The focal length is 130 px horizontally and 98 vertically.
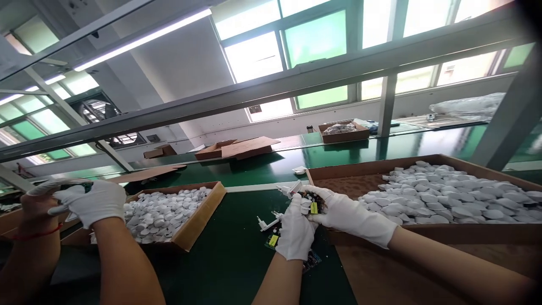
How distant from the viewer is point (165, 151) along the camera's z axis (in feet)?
8.789

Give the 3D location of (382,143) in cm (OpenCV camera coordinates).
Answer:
(68.5, -6.2, 79.7)

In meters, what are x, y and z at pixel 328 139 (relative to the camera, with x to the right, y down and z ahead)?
(0.384, -0.105, 0.851)

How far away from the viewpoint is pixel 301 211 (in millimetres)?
236

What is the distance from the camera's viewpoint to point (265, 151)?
88.6 centimetres

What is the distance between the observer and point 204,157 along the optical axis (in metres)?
1.073

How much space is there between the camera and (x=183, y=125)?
7.310ft

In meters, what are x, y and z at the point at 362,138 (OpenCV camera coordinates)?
(0.552, -0.099, 0.783)

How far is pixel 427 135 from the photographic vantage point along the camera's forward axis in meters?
2.202

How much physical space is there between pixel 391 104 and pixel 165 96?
2.531 metres

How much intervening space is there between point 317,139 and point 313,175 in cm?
63.9

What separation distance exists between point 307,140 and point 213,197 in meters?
0.842

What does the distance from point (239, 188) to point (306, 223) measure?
374 millimetres

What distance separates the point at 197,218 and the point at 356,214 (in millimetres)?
380

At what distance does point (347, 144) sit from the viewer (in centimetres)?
83.6

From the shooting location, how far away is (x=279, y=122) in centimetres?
232.5

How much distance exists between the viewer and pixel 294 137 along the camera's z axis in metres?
1.143
